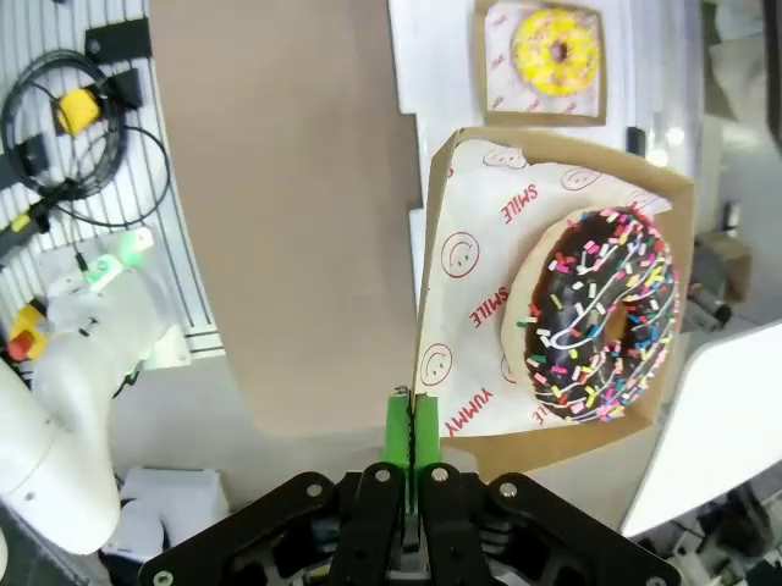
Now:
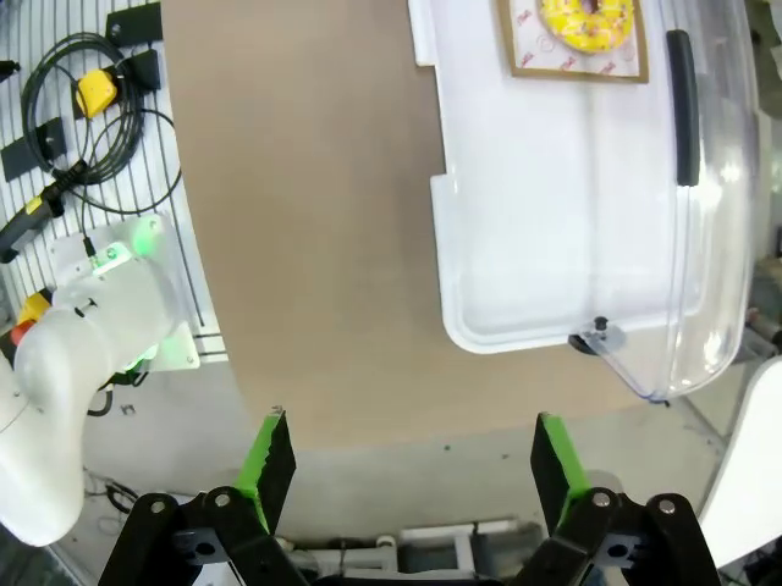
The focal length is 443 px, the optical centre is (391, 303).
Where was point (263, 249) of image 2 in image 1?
[259, 271]
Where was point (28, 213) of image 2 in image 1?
[15, 230]
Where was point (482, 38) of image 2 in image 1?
[458, 83]
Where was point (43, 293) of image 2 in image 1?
[35, 305]
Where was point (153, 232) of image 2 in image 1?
[142, 245]
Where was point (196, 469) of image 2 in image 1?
[169, 445]
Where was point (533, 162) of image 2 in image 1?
[498, 194]
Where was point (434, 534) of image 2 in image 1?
hidden
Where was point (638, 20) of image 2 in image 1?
[602, 66]
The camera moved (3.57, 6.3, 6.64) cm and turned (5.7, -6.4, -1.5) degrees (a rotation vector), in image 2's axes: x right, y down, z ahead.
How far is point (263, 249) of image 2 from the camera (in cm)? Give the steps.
In image 1: (259, 271)
Lens distortion: small
Without the rotation = (259, 271) rotated by (-5.7, 6.4, 1.5) degrees = (312, 313)
Disparity in y = 313 - 249 = 64 px
Pixels from centre = 313 - 303 = 10 px
Depth = (focal length * move down - pixels from centre * move ahead) / disparity = (443 * 6.3 - 10 * 6.64) / 64 = (2790.9 - 66.4) / 64 = 2724.5 / 64 = 42.6 cm
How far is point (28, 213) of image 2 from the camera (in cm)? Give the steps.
In image 1: (15, 230)
Lens distortion: too large to triangulate
Depth by eye ≈ 49.8 cm
